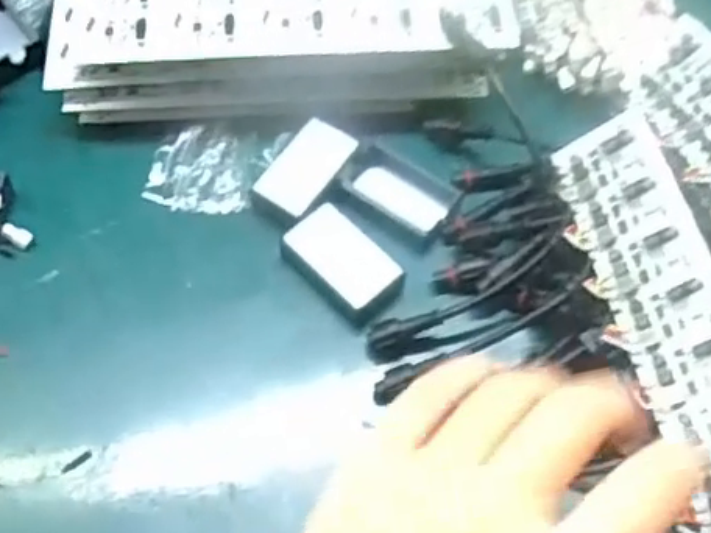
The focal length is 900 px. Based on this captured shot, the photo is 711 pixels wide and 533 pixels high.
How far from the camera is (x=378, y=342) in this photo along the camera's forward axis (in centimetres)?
38.5

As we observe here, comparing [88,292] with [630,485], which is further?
[88,292]

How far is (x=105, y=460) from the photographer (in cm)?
36.9

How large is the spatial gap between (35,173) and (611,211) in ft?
0.885

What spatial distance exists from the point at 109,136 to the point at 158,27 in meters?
0.063

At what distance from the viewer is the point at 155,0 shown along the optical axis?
424mm

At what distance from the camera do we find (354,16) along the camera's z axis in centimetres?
42.1

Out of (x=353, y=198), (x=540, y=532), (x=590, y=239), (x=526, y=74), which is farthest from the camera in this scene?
(x=526, y=74)

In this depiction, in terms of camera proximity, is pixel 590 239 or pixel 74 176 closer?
pixel 590 239

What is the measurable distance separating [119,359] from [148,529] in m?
0.076

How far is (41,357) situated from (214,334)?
7.5cm

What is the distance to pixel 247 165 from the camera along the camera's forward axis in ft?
1.431

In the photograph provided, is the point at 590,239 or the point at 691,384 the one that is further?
the point at 590,239

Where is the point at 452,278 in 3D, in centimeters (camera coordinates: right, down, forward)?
(4.3, 0.5, 40.0)

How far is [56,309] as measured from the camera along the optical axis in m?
0.398

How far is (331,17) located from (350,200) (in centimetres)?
8.5

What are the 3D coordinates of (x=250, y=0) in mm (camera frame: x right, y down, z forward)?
(-50, -126, 424)

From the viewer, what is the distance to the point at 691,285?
13.49 inches

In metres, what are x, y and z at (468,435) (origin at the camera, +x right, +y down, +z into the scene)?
(0.032, 0.048, 0.255)

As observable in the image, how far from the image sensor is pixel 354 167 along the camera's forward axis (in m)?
0.427

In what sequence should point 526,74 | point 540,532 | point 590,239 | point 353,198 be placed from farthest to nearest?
point 526,74 → point 353,198 → point 590,239 → point 540,532

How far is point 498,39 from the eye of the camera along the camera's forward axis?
0.414 m

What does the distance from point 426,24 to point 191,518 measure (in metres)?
0.243
